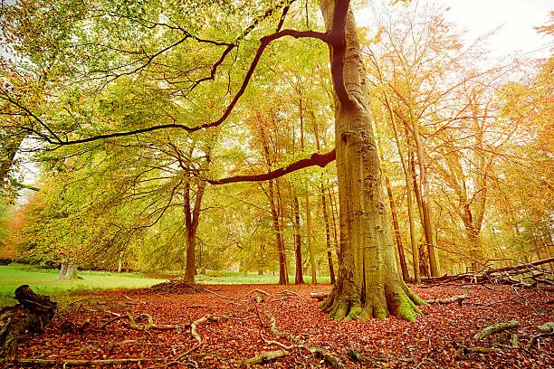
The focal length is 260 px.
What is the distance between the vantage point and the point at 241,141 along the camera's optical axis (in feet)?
46.2

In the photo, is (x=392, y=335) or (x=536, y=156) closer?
(x=392, y=335)

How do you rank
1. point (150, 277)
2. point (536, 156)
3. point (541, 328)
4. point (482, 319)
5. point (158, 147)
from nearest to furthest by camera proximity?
point (541, 328) < point (482, 319) < point (158, 147) < point (536, 156) < point (150, 277)

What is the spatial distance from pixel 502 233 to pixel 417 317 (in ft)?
68.6

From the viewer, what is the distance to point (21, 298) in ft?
10.6

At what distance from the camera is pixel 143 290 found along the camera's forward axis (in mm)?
9719

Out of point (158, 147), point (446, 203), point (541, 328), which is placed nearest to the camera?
point (541, 328)

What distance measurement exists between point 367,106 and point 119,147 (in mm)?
6390

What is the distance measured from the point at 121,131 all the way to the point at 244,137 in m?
7.97

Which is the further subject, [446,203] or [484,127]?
[446,203]

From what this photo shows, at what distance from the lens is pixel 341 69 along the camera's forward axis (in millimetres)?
4613

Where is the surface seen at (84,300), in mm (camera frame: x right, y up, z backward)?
(-4155, -2512, -5539)

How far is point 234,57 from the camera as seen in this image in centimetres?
626

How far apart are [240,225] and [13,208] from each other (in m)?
24.1

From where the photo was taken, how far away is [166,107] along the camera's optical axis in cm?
674

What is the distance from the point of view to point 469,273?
811 cm

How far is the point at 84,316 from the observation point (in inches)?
159

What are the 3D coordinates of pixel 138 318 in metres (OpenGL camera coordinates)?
(-2.26, -2.19, -4.18)

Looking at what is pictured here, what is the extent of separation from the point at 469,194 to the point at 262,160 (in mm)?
11918

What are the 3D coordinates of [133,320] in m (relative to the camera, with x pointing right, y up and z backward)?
(-2.10, -1.99, -3.75)

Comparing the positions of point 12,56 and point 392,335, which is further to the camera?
point 12,56

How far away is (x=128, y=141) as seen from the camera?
7066 millimetres

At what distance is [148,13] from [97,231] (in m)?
6.07
